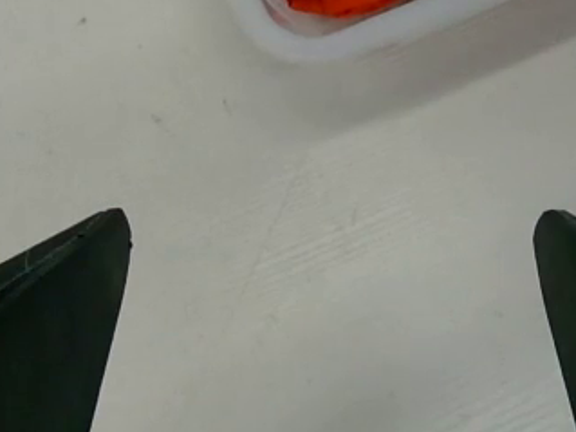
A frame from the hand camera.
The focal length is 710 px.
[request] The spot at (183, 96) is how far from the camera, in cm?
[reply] Depth: 42.6 centimetres.
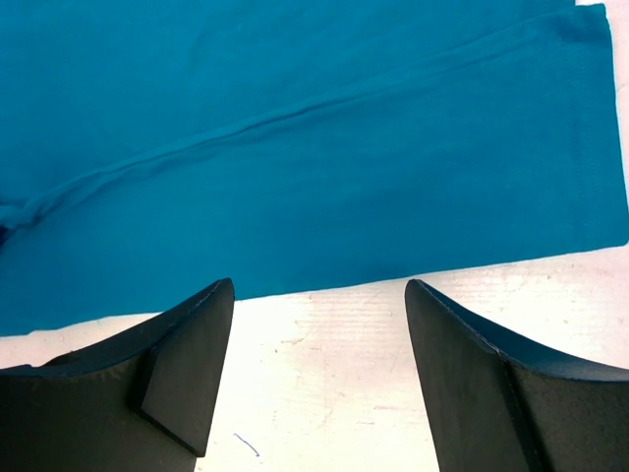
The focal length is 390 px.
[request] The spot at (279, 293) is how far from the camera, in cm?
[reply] Depth: 25.7 centimetres.
